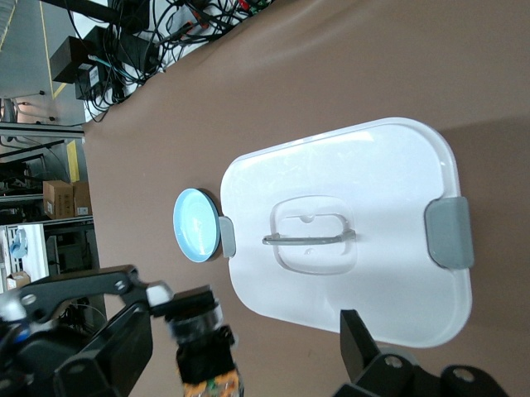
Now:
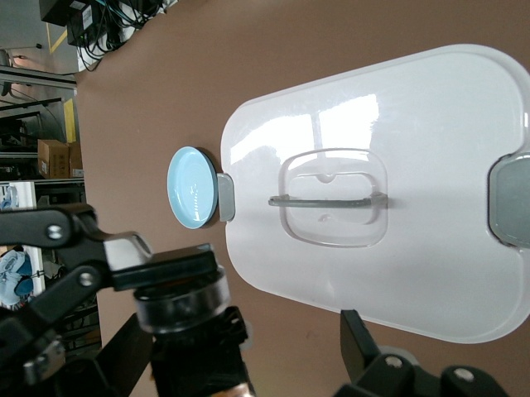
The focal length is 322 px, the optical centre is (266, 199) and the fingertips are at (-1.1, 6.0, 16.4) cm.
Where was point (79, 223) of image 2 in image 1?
[132, 278]
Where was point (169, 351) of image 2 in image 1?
[187, 353]
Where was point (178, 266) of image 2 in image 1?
[191, 301]
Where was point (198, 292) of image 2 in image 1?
[203, 316]
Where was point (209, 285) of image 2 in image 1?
[209, 311]
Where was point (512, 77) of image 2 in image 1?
[430, 142]
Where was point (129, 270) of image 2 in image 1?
[162, 305]
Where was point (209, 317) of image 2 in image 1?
[210, 331]
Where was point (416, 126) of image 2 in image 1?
[370, 178]
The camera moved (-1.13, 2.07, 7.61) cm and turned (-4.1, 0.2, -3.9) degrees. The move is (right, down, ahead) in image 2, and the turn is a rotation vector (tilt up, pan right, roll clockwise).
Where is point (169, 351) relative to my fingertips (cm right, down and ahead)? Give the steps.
In image 1: (187, 353)
Lens distortion: too large to triangulate
Depth by eye ~ 15.0 cm
Right of the camera = (x - centre x) * depth / focal length = (169 - 266) * 15.0 / 322 = -4.5 cm
Down from the camera = (y - centre y) * depth / focal length = (351 - 199) * 15.0 / 322 = 7.1 cm
Offset = (right, down, depth) - fingertips = (-4.5, 7.1, 15.0) - (-1.1, 6.0, 16.4) = (-3.4, 1.1, -1.4) cm
Between the fingers? maybe
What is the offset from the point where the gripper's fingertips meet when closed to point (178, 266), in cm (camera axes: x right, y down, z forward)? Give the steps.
In image 1: (191, 301)
Lens distortion: small
Corrected for the turn = (191, 301) rotated by (4.1, -0.2, 3.9) degrees = (185, 271)
Shift in x = 185 - 178 = 7 px, too small to triangulate
Depth by eye ~ 15.5 cm
Right of the camera = (x - centre x) * depth / focal length = (178 - 266) * 15.5 / 322 = -4.2 cm
Down from the camera = (y - centre y) * depth / focal length = (266 - 199) * 15.5 / 322 = 3.2 cm
Offset = (right, down, depth) - fingertips = (-4.2, 3.2, 15.5) - (-1.1, 6.0, 16.4) = (-3.1, -2.8, -0.9) cm
Between the fingers? no
